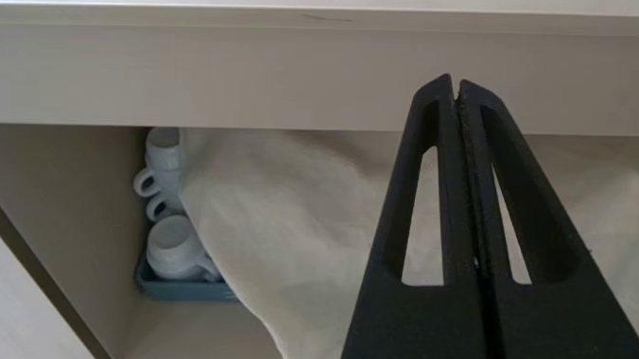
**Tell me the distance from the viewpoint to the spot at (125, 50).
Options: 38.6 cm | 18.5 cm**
38.6 cm

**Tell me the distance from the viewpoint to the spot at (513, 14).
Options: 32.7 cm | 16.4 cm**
32.7 cm

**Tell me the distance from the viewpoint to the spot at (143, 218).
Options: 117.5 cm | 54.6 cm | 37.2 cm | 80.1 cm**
80.1 cm

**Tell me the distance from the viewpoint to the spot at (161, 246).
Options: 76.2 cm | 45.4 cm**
76.2 cm

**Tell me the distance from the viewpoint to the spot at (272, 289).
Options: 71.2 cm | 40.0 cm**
71.2 cm

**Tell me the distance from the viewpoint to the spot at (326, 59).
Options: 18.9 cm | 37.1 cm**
37.1 cm

